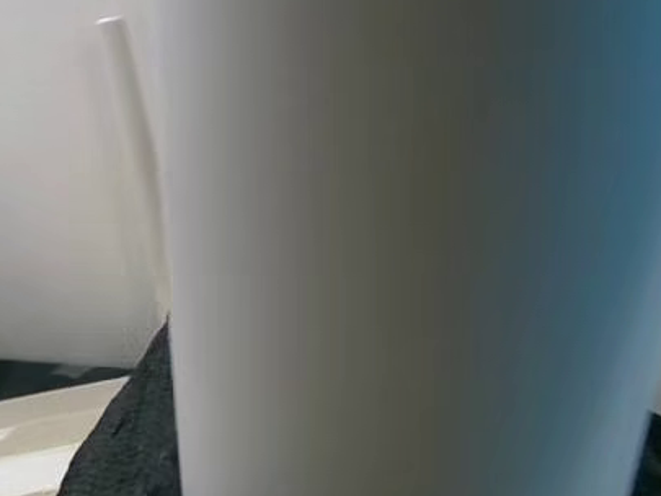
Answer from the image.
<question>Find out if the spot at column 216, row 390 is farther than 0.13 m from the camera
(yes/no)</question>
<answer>no</answer>
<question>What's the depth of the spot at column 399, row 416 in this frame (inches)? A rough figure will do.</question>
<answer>2 in</answer>
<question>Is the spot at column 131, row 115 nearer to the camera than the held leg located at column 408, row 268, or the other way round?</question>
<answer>the held leg located at column 408, row 268</answer>
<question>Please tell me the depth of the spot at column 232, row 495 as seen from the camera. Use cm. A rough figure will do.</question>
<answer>6 cm</answer>
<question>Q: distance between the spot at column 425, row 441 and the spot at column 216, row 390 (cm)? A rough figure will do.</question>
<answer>2 cm</answer>
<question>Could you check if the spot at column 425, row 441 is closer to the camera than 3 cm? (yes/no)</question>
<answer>no</answer>
